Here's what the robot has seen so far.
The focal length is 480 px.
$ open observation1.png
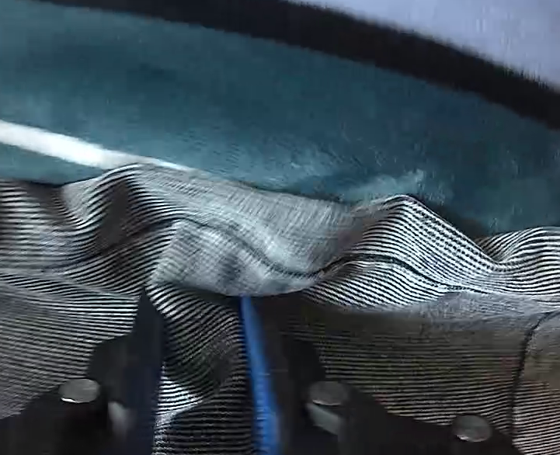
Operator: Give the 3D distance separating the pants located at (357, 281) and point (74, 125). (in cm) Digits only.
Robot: 8.1
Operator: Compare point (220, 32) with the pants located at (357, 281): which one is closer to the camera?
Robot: point (220, 32)
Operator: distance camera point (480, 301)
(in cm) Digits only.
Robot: 12.9
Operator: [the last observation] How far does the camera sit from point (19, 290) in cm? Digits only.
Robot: 11.9
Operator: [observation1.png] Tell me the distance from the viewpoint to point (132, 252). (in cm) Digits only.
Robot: 11.6
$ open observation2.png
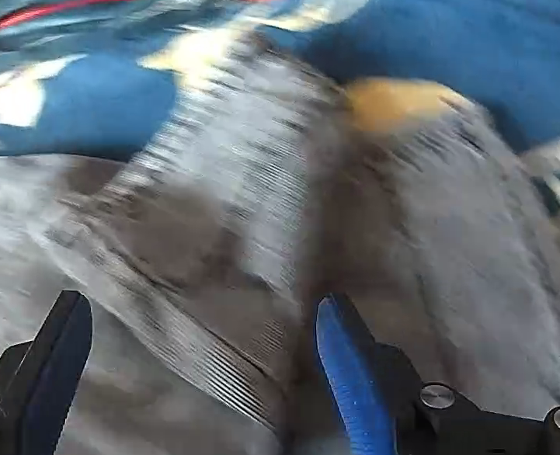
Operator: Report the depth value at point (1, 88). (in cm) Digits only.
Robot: 30.1
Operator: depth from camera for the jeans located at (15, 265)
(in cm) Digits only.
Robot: 19.9
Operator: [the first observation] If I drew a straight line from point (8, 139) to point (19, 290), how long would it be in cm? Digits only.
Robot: 4.3
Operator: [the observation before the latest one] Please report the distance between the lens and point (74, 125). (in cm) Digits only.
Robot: 10.6
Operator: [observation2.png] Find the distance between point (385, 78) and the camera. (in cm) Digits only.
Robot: 23.7
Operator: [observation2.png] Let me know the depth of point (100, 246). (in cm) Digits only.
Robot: 17.6
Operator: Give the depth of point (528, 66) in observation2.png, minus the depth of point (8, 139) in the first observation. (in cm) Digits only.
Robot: 11.7
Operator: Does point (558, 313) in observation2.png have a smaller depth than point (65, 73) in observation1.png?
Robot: No
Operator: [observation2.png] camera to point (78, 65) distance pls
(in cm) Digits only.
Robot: 29.2
